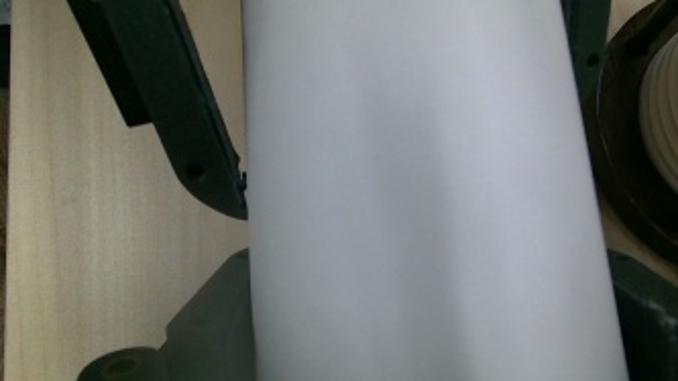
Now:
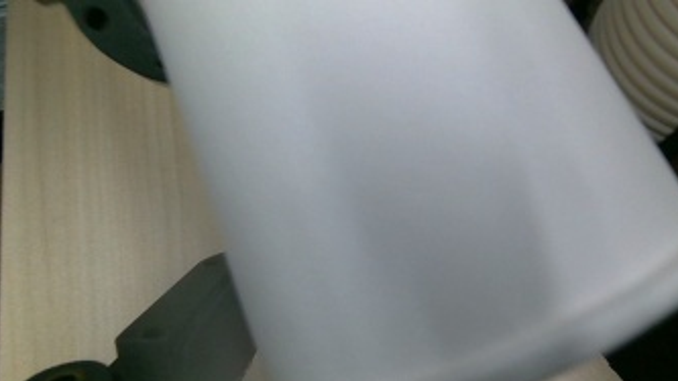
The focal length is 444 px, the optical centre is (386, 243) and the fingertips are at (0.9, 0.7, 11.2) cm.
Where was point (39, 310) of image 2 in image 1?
[47, 295]
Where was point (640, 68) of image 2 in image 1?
out of view
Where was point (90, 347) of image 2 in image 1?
[100, 342]
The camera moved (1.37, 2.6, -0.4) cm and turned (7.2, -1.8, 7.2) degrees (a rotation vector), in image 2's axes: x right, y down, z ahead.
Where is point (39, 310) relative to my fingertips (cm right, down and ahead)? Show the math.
In image 1: (47, 295)
Lens distortion: small
With the camera's turn undone = (47, 295) rotated by (-7.2, 1.8, -7.2) degrees = (72, 393)
Parallax in y = 393 − 310 = 83 px
Pixels from centre = 393 − 243 = 150 px
Depth = (focal length × move down − pixels from centre × move ahead) / parallax = (444 × 2.6 − 150 × (-0.4)) / 83 = (1154.4 − (-60)) / 83 = 1214.4 / 83 = 14.6 cm
Right of the camera = (x − centre x) × depth / focal length = (39 − 386) × 14.6 / 444 = -11.4 cm
Down from the camera = (y − centre y) × depth / focal length = (310 − 243) × 14.6 / 444 = 2.2 cm
Offset = (right, down, depth) − fingertips = (-11.4, 2.2, 14.6) − (0.9, 0.7, 11.2) = (-12.3, 1.5, 3.4) cm
Is that point where the fingertips would close? no
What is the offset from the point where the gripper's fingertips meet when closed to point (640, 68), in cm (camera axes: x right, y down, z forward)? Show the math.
In image 1: out of view, so can't triangulate
Estimated depth ≈ 13.1 cm
Right of the camera = (x − centre x) × depth / focal length = (640 − 386) × 13.1 / 444 = 7.5 cm
Down from the camera = (y − centre y) × depth / focal length = (68 − 243) × 13.1 / 444 = -5.2 cm
Offset = (right, down, depth) − fingertips = (7.5, -5.2, 13.1) − (0.9, 0.7, 11.2) = (6.6, -5.9, 1.9) cm
Is that point where the fingertips would close? no
